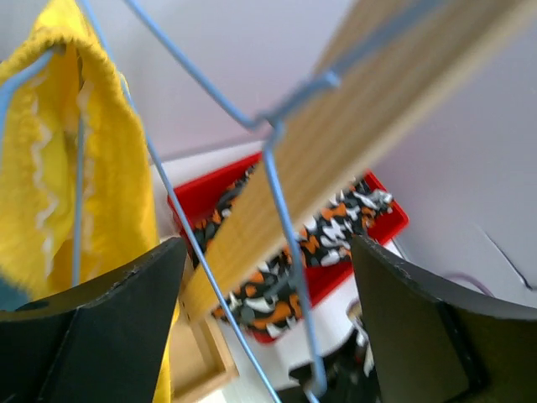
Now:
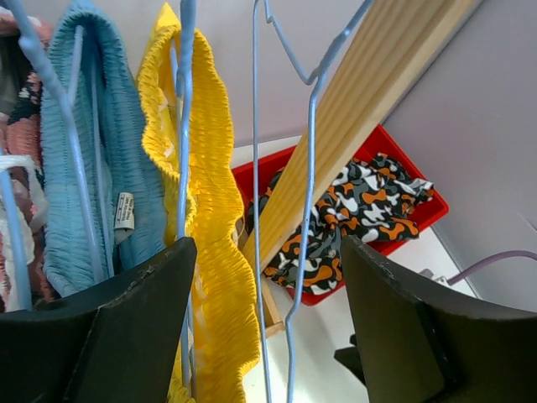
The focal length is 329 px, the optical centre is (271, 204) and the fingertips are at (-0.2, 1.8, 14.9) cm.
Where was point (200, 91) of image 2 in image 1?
[110, 122]
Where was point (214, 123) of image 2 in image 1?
[126, 166]
